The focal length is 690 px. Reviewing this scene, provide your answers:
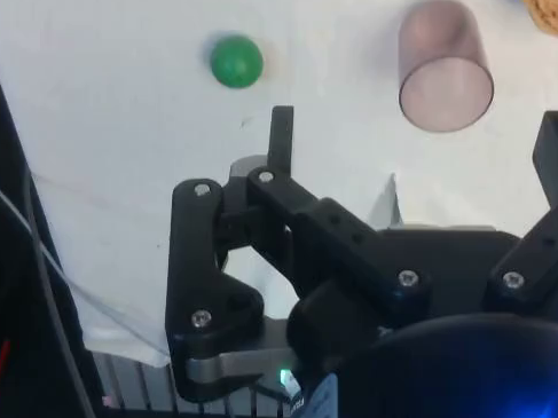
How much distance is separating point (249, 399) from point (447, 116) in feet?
2.094

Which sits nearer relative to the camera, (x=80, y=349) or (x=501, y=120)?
(x=501, y=120)

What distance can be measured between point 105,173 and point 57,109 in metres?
0.084

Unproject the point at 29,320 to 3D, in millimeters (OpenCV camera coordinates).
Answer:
(-405, 181, 1160)

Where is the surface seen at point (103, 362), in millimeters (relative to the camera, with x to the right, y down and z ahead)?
(-244, 215, 987)

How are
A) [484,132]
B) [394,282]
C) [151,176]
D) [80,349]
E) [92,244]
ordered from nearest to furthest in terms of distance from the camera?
1. [394,282]
2. [484,132]
3. [151,176]
4. [92,244]
5. [80,349]

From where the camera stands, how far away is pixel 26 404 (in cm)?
108.0

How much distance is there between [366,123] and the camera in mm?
652

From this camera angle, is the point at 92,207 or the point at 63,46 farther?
the point at 92,207

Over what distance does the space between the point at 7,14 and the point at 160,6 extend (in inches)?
5.15

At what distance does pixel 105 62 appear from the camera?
0.630m

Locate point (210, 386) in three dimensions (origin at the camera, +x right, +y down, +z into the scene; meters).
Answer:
(-0.014, 0.037, 0.147)

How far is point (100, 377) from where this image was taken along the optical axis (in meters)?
1.019

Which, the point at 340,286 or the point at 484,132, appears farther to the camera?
the point at 484,132

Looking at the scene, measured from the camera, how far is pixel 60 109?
2.201ft

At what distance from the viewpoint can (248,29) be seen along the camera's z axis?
0.594m

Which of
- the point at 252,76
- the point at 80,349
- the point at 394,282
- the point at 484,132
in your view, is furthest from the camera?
the point at 80,349

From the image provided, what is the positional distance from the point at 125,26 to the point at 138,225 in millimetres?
245

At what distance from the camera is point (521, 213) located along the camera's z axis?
2.355 ft

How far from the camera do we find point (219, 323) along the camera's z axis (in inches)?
5.54

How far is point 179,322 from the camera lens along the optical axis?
0.141m

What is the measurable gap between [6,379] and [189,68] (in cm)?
70.4

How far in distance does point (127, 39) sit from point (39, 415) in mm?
686
